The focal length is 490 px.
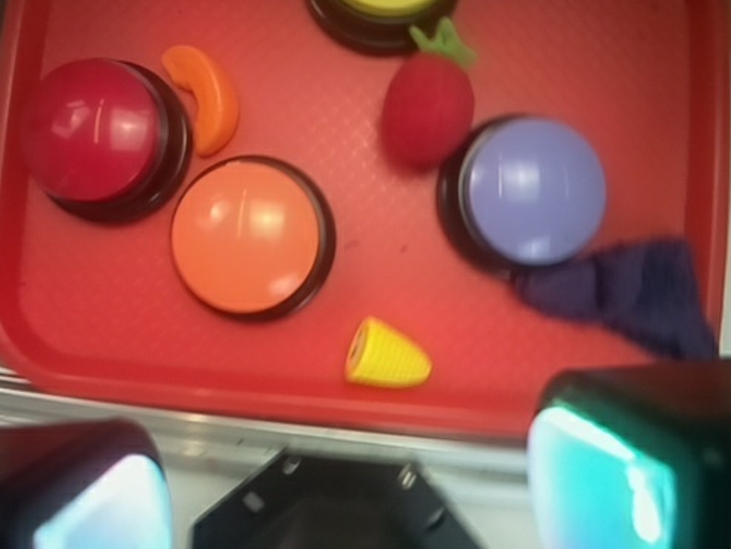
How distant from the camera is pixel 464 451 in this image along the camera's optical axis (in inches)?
10.37

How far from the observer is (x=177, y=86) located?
0.259 m

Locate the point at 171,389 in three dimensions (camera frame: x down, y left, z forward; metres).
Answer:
(0.060, 0.102, 0.252)

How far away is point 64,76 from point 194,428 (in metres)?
0.191

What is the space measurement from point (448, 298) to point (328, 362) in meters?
0.074

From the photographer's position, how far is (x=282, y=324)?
264mm

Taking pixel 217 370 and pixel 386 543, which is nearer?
pixel 386 543

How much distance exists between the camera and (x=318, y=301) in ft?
0.870

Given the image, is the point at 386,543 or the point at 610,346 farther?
the point at 610,346

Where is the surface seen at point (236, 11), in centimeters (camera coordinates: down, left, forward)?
(-14.6, 7.1, 26.4)

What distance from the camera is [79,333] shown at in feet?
0.855

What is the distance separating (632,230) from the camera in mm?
276

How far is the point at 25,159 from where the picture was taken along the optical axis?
0.762ft

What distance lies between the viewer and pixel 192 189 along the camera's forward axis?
9.05 inches

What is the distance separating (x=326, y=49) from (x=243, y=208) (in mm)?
106

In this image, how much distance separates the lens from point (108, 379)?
252mm

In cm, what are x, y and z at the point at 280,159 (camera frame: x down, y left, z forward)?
(-6.2, 4.6, 26.4)

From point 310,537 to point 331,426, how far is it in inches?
2.32

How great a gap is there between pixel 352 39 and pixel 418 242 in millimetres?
115

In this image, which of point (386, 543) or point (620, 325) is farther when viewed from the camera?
point (620, 325)

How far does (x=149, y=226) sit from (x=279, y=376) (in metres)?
0.108
